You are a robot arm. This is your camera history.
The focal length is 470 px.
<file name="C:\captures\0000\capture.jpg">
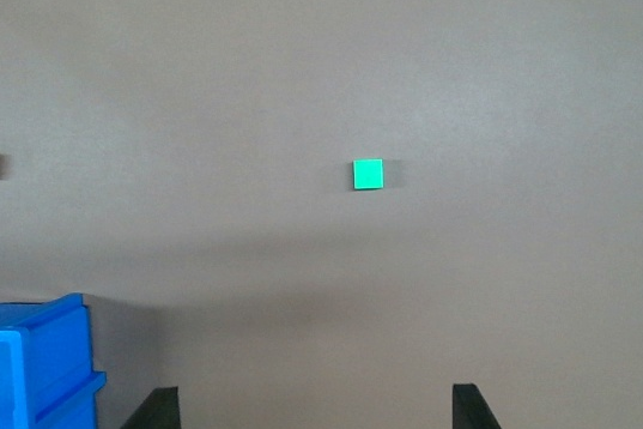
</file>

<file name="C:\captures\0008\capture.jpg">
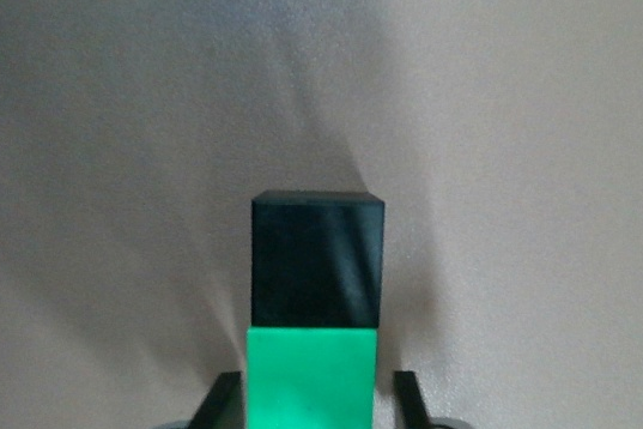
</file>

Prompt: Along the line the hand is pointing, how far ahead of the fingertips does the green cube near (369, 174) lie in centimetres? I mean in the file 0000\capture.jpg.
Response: about 41.7 centimetres

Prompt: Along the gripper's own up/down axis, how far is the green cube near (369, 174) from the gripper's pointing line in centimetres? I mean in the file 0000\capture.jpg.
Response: up 7.4 centimetres

